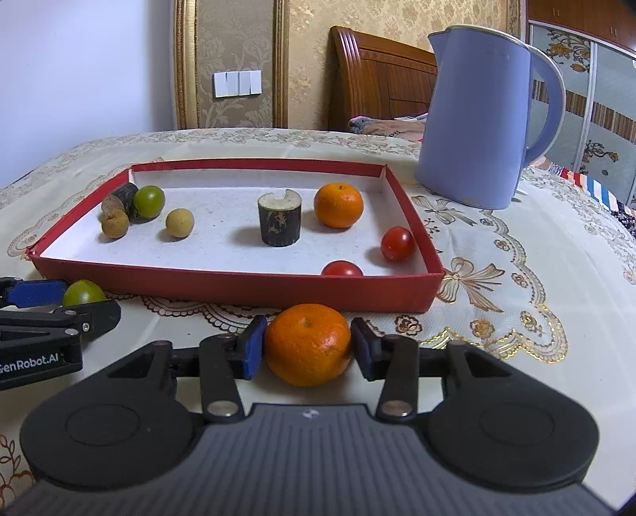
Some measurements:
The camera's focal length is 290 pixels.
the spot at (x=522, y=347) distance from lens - 6 inches.
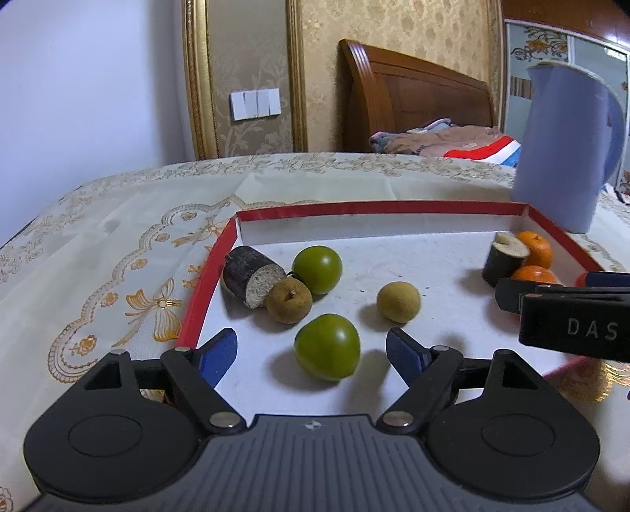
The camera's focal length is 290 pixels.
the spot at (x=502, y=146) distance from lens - 50 inches.
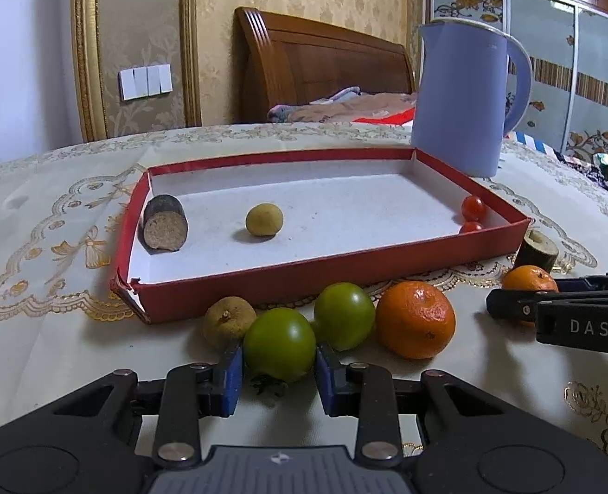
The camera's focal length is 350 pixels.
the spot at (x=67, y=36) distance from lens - 24 inches.
